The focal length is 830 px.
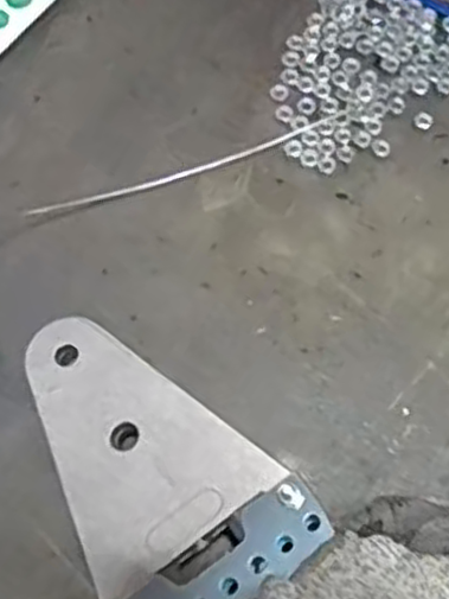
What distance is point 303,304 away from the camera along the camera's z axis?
29.5cm

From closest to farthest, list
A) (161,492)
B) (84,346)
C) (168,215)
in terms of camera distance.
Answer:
(161,492)
(84,346)
(168,215)

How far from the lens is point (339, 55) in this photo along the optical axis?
326 millimetres

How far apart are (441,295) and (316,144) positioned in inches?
2.93

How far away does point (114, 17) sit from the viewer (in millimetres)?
340

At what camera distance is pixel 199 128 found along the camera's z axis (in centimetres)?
32.3

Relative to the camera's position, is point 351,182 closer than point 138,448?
No

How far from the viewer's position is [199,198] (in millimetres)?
313

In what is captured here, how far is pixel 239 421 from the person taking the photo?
0.936 ft

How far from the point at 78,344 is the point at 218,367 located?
4.8 cm

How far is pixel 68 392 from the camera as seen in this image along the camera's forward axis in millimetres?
275

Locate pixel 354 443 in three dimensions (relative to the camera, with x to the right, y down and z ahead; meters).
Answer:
(0.044, 0.048, 0.278)

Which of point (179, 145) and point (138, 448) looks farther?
point (179, 145)

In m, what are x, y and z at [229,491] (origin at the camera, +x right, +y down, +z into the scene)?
(0.002, 0.059, 0.253)

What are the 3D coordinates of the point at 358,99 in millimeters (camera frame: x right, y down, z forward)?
(52, -77, 319)

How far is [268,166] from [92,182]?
0.066 meters

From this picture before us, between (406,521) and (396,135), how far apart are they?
16.5 cm

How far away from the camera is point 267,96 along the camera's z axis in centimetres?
32.4

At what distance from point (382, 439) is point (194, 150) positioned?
5.08 inches

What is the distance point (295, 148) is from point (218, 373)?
0.090m

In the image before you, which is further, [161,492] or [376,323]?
[376,323]

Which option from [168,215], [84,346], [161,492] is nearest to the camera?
[161,492]

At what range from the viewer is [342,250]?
30.1 centimetres
